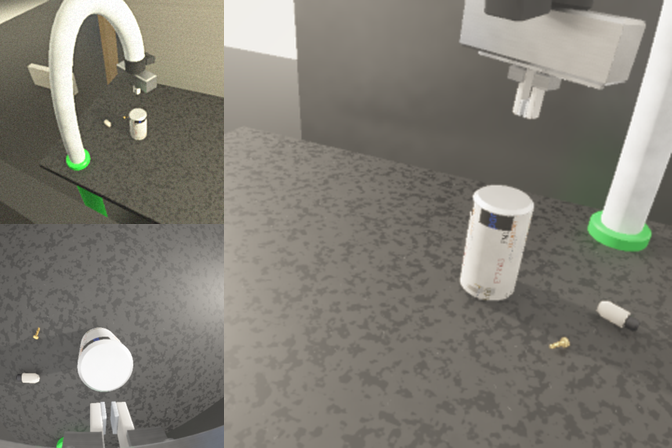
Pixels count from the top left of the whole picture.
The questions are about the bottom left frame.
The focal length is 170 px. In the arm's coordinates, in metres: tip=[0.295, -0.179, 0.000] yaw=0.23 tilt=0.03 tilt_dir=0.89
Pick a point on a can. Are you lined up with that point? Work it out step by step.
Can: at (103, 361)
Going straight down, the gripper lands at: (97, 362)
Error right in the image ≈ 0.007 m
Error up in the image ≈ 0.002 m
Image right, in the arm's axes = (cos(yaw), sin(yaw)) = (cos(0.23), sin(0.23)) = (0.974, 0.228)
Image up, in the arm's axes = (-sin(yaw), cos(yaw)) = (-0.228, 0.974)
Move = error right × image right + error up × image up = 0.007 × (0.974, 0.228) + 0.002 × (-0.228, 0.974) = (0.006, 0.004) m
Target = tip + move = (0.295, -0.179) + (0.006, 0.004) = (0.301, -0.175) m
Length of the move = √(0.006² + 0.004²) = 0.007 m
Lined up (within 0.02 m)? 0.007 < 0.02, so yes
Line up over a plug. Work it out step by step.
Plug: at (28, 378)
Going straight down, the gripper lands at: (97, 362)
Error right in the image ≈ -0.126 m
Error up in the image ≈ -0.067 m
Image right, in the arm's axes = (cos(yaw), sin(yaw)) = (cos(0.23), sin(0.23)) = (0.974, 0.228)
Image up, in the arm's axes = (-sin(yaw), cos(yaw)) = (-0.228, 0.974)
Move = error right × image right + error up × image up = -0.126 × (0.974, 0.228) + (-0.067) × (-0.228, 0.974) = (-0.107, -0.094) m
Target = tip + move = (0.295, -0.179) + (-0.107, -0.094) = (0.188, -0.273) m
Length of the move = √((-0.107)² + (-0.094)²) = 0.142 m
Lined up before moving (within 0.02 m)? 0.142 ≥ 0.02, so no
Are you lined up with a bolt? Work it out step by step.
Bolt: at (37, 333)
Going straight down, the gripper lands at: (97, 362)
Error right in the image ≈ -0.104 m
Error up in the image ≈ 0.016 m
Image right, in the arm's axes = (cos(yaw), sin(yaw)) = (cos(0.23), sin(0.23)) = (0.974, 0.228)
Image up, in the arm's axes = (-sin(yaw), cos(yaw)) = (-0.228, 0.974)
Move = error right × image right + error up × image up = -0.104 × (0.974, 0.228) + 0.016 × (-0.228, 0.974) = (-0.105, -0.008) m
Target = tip + move = (0.295, -0.179) + (-0.105, -0.008) = (0.190, -0.187) m
Length of the move = √((-0.105)² + (-0.008)²) = 0.105 m
Lined up (within 0.02 m)? 0.105 ≥ 0.02, so no
